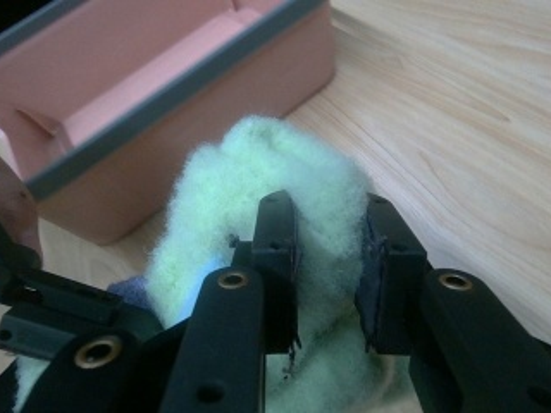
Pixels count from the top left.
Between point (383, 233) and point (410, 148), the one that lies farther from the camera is point (410, 148).
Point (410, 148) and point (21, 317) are 23.6 centimeters apart.
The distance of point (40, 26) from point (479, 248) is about 37.8 centimeters.
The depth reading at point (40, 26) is 32.0 centimeters.
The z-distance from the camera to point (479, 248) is 20.8 centimeters.
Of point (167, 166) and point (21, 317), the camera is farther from point (167, 166).
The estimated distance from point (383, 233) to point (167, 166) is 20.5 centimeters.
